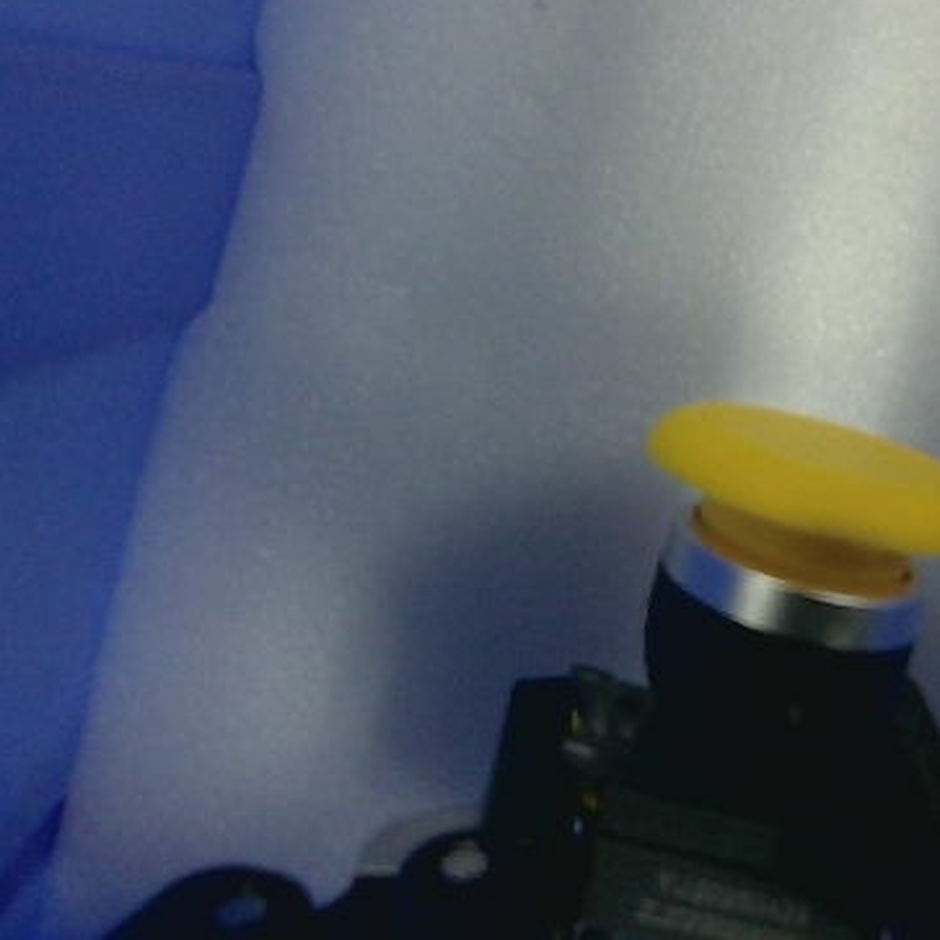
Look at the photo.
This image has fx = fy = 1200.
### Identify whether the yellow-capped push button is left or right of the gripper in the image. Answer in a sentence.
Measured against the claw, the yellow-capped push button lies right.

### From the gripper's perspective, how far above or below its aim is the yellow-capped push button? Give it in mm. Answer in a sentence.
In the gripper's frame, the yellow-capped push button sits relative to its pointing line, up or down, at 36 mm up.

